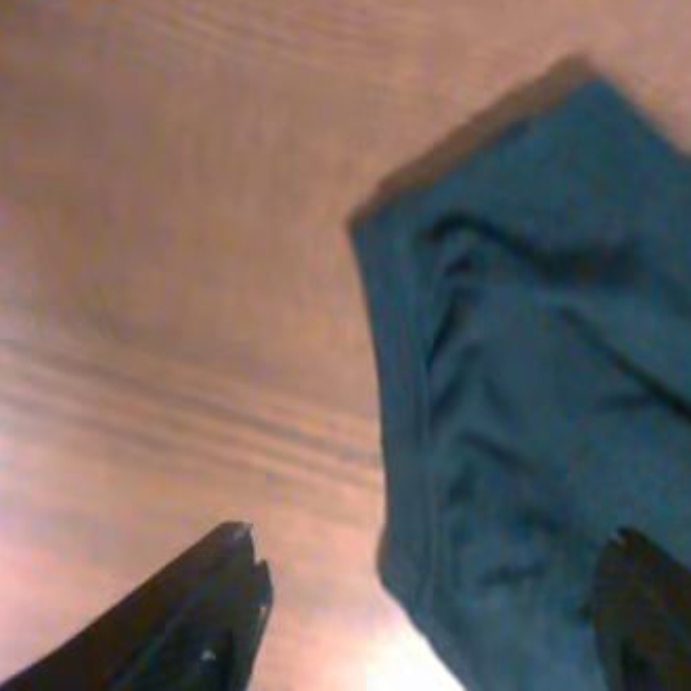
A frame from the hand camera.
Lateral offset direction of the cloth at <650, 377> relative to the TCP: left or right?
Right
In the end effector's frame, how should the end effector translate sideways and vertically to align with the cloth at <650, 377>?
98 millimeters to the right, then 82 millimeters down
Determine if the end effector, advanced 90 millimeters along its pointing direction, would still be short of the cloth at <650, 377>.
Yes
